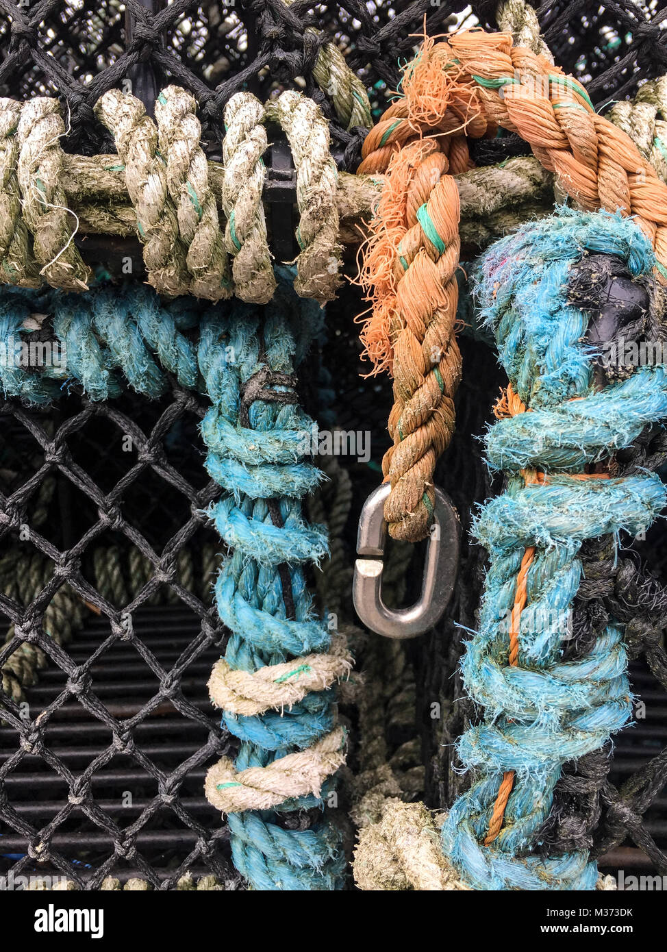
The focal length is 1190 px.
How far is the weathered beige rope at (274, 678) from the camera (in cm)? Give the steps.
Edge pixels: (208, 694), (353, 661)
Actual span ≈ 4.7 cm
Apparent span = sqrt((353 - 208)^2 + (694 - 661)^2) = 149 px
Depth = focal length * actual span / apparent span = 1190 * 4.7 / 149 = 37.5 cm
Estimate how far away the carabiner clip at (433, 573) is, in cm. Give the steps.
Edge pixels: (436, 487), (420, 635)
Actual span ≈ 4.5 cm
Apparent span = sqrt((436 - 420)^2 + (635 - 487)^2) = 149 px
Depth = focal length * actual span / apparent span = 1190 * 4.5 / 149 = 35.9 cm
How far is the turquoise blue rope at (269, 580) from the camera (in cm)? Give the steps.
Edge pixels: (281, 276), (292, 889)
Actual span ≈ 19.8 cm
Apparent span = sqrt((292 - 281)^2 + (889 - 276)^2) = 613 px
Depth = focal length * actual span / apparent span = 1190 * 19.8 / 613 = 38.4 cm
